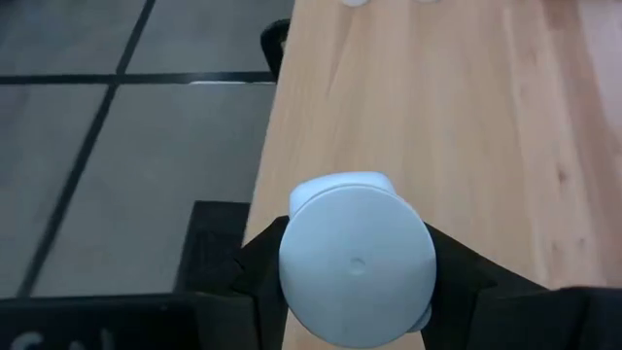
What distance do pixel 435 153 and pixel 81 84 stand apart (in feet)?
6.850

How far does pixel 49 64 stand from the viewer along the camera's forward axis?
6.000 ft

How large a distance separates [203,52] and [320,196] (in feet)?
5.924

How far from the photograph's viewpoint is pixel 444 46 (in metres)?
0.264

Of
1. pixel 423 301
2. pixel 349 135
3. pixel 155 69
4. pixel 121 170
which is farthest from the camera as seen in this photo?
pixel 155 69

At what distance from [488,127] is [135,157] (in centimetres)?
155.6

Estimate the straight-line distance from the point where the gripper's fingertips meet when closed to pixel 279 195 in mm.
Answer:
137

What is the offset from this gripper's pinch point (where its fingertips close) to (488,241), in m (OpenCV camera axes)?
(0.102, 0.021, 0.091)

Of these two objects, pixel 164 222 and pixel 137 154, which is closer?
pixel 164 222

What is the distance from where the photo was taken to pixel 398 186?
226mm

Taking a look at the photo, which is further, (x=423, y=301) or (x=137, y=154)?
(x=137, y=154)

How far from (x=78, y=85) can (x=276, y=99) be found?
197.1 centimetres

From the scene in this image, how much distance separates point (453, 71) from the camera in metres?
0.253

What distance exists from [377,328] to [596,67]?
49.2 centimetres

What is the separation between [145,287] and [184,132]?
684 mm

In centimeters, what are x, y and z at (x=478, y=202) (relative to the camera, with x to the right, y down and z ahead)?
(11.1, 1.6, 21.1)

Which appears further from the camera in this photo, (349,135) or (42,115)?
(42,115)

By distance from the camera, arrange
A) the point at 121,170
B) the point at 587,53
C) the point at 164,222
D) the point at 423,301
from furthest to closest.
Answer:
the point at 121,170, the point at 164,222, the point at 587,53, the point at 423,301

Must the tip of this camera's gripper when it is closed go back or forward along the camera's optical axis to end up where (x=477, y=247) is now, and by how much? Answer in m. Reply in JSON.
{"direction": "forward", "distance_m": 0.091}

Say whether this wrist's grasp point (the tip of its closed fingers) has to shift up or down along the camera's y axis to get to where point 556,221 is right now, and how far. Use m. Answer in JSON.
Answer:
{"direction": "down", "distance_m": 0.027}

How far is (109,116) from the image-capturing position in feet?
5.197

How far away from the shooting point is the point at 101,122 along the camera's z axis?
5.168 feet

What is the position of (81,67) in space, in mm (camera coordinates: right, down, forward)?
(-1325, -632, 1770)

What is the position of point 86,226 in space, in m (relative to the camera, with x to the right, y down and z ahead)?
(-0.989, 0.206, 1.357)

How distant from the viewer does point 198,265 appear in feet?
2.132

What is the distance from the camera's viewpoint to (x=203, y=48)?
166.5 centimetres

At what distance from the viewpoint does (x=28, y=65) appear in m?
1.857
